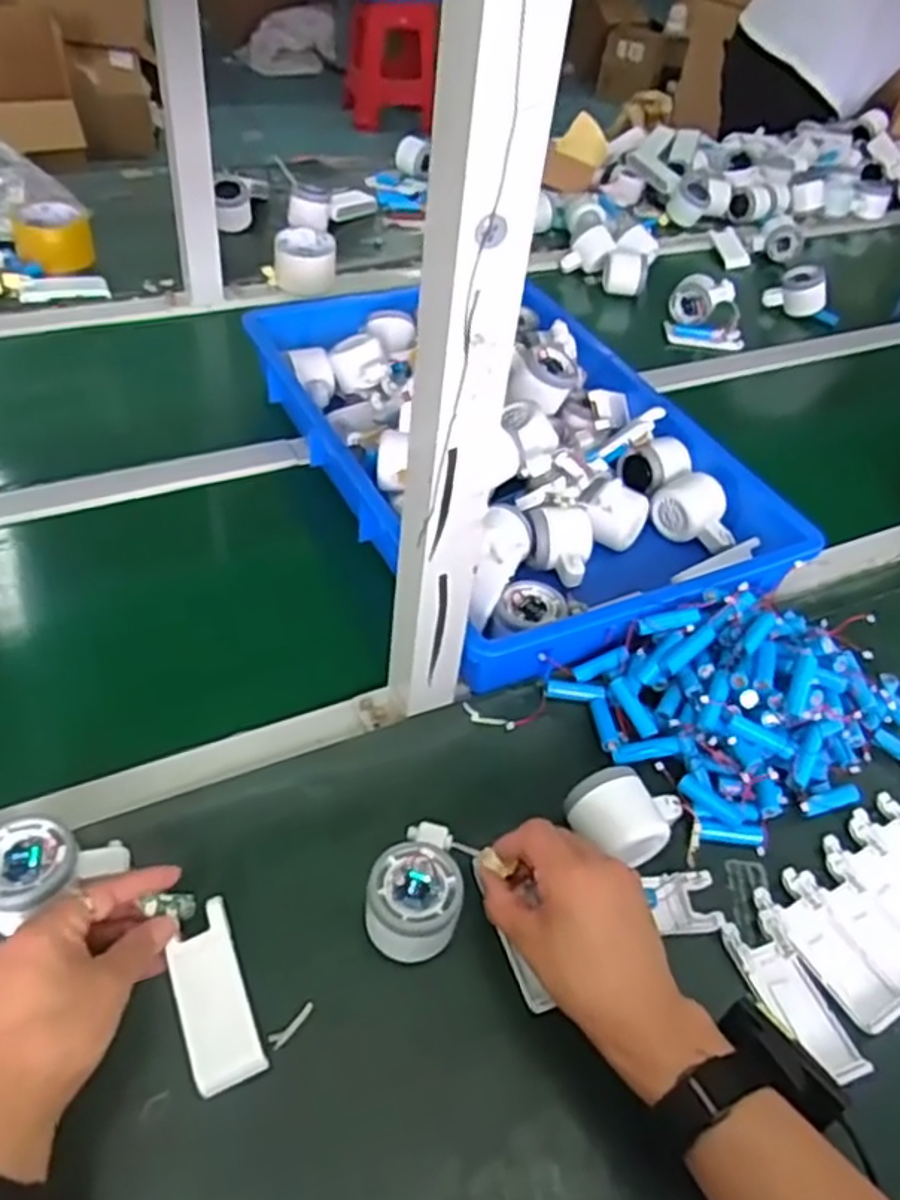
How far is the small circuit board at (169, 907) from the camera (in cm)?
51.9
